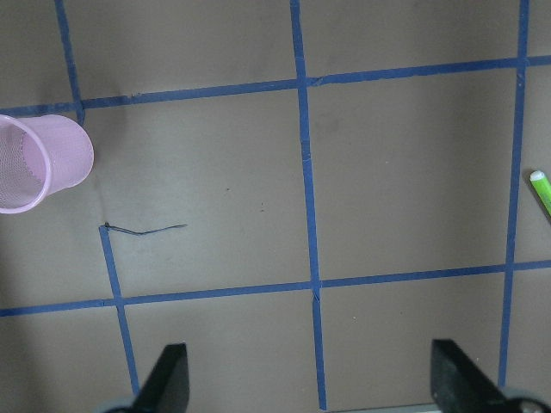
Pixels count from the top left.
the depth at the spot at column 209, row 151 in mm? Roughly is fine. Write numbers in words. Four hundred forty-eight millimetres.
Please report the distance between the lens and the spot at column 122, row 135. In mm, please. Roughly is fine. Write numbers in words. Four hundred forty-three millimetres.
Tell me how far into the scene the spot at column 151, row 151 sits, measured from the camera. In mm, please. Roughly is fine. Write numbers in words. Four hundred forty-seven millimetres.
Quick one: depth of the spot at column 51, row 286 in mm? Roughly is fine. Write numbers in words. Four hundred ninety-one millimetres.
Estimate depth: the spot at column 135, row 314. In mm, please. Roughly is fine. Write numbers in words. Five hundred two millimetres.
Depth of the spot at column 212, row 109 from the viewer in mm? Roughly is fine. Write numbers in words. Four hundred thirty-six millimetres.
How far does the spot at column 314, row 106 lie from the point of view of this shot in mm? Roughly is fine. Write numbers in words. Four hundred thirty-six millimetres.
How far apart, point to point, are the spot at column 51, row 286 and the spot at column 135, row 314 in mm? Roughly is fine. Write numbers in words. One hundred seven millimetres.
